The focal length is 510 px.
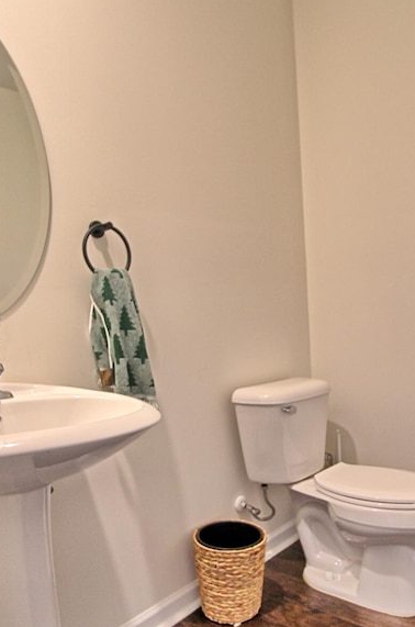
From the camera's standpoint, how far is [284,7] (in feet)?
7.52

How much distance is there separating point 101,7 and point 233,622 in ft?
6.09

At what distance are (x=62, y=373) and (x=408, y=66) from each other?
5.52 feet

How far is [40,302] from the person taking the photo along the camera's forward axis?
1.34 meters

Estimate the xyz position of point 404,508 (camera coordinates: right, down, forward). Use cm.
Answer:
(59, 59, 146)

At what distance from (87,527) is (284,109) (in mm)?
1794

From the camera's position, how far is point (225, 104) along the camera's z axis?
6.37 feet

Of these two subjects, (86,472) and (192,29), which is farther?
(192,29)

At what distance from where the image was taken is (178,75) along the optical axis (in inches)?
69.8

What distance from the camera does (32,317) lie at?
1.32 metres

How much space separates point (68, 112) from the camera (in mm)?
1450

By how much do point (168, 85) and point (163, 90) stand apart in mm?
35

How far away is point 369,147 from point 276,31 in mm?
608

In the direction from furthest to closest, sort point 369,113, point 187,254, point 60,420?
1. point 369,113
2. point 187,254
3. point 60,420

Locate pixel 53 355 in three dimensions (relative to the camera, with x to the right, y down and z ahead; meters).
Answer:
(-0.40, 0.12, 1.34)

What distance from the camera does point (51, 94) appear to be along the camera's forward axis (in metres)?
1.42

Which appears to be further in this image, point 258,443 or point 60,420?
point 258,443

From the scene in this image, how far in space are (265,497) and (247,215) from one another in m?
1.09

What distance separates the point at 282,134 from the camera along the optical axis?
221 cm

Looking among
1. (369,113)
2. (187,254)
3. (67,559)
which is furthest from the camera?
(369,113)

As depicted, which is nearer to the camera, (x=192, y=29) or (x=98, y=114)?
(x=98, y=114)

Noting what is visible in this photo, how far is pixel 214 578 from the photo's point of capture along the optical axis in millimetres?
1502

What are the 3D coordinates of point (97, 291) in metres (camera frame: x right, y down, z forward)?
(-0.29, -0.05, 1.38)
